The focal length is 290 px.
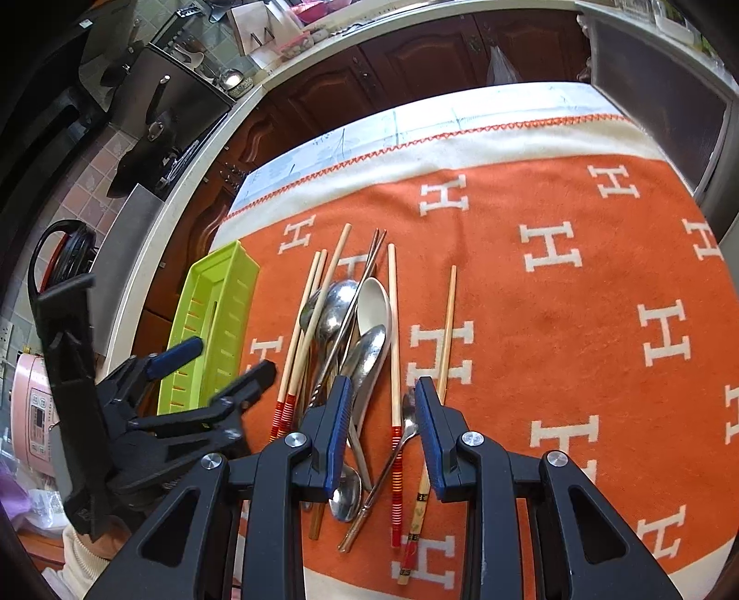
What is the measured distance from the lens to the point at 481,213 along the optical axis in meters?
0.220

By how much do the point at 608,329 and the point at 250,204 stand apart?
1.635ft

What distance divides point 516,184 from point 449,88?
786mm

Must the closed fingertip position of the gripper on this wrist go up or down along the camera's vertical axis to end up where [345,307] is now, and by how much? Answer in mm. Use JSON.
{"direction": "up", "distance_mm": 45}

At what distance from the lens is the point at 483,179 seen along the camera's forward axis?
23.2 centimetres

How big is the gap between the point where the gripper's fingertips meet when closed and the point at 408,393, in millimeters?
66

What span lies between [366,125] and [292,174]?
14.2 cm

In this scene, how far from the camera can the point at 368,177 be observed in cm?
30.0

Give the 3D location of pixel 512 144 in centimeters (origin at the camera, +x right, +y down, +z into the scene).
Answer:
(13.8, -18.3, 23.5)

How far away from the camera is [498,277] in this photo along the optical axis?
0.195 meters

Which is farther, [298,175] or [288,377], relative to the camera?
[298,175]

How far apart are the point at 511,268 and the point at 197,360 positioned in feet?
1.214

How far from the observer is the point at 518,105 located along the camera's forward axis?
0.263 m

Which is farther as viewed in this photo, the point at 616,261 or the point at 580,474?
the point at 616,261

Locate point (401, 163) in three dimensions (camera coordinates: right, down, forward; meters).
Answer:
(0.022, -0.175, 0.288)

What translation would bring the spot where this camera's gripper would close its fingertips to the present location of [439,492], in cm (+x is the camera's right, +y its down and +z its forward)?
(1.5, 1.2, -6.2)

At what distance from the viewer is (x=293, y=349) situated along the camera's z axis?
0.246 meters

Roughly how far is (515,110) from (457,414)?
37.2 cm

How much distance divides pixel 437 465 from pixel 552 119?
0.365 metres

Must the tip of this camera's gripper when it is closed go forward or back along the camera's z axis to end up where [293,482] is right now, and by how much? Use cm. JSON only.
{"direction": "back", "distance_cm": 6.7}

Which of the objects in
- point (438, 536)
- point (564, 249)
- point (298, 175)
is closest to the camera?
point (438, 536)

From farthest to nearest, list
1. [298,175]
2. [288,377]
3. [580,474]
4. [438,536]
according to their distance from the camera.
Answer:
[298,175] > [288,377] > [438,536] > [580,474]

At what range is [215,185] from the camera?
546 millimetres

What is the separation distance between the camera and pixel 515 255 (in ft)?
0.641

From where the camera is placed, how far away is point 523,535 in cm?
12.0

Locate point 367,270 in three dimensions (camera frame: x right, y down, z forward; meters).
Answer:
(-0.012, -0.040, 0.243)

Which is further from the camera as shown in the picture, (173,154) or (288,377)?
(173,154)
